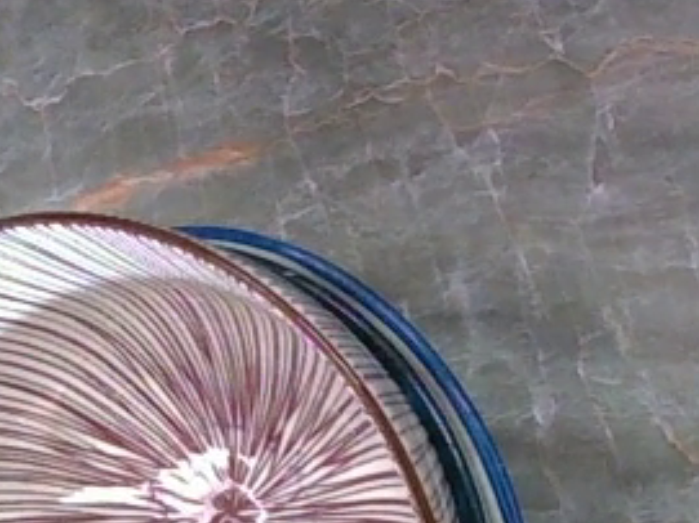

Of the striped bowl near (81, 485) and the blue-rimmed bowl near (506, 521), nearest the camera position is the blue-rimmed bowl.
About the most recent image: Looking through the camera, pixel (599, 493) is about 19.4cm away.
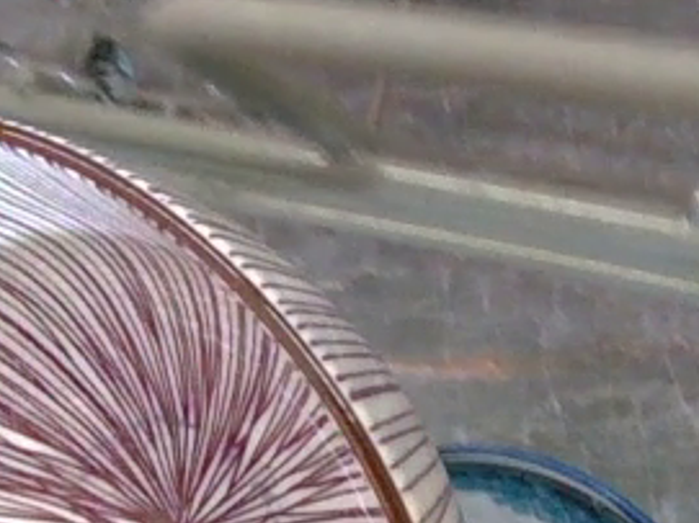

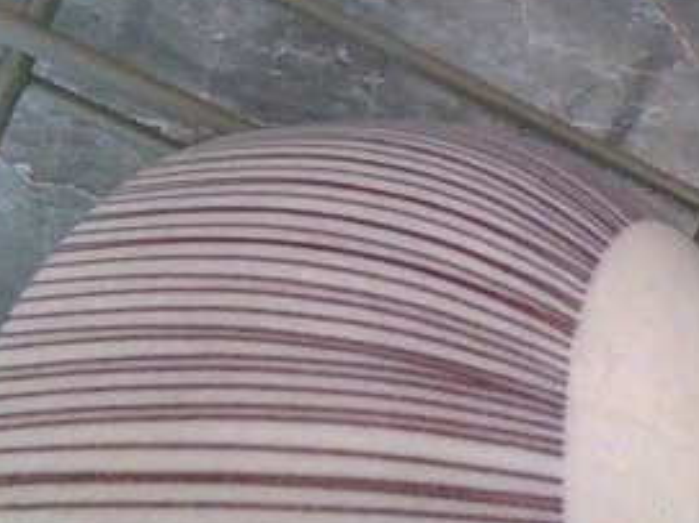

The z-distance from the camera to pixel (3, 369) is 8.2cm.
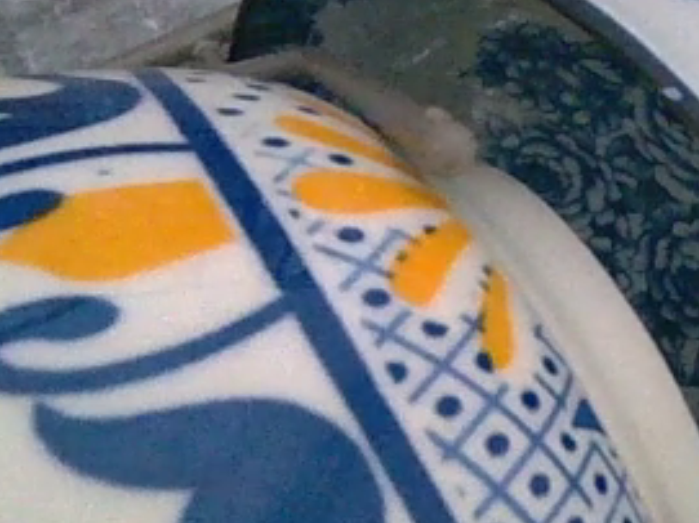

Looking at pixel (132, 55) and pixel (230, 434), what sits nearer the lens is pixel (230, 434).
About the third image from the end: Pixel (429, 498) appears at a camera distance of 8.2cm.
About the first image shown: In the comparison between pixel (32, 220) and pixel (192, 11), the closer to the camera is pixel (32, 220).
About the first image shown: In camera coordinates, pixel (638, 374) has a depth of 19.2cm.
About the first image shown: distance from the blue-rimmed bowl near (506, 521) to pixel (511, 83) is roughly 9.7cm
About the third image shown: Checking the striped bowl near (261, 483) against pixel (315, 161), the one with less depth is the striped bowl near (261, 483).
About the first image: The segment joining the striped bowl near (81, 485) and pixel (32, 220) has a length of 6.7cm.
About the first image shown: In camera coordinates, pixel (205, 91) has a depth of 24.1cm.
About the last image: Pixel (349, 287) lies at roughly 6.7cm from the camera.
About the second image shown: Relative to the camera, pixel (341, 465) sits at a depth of 12.3cm.
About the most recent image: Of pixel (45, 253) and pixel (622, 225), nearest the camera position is pixel (45, 253).
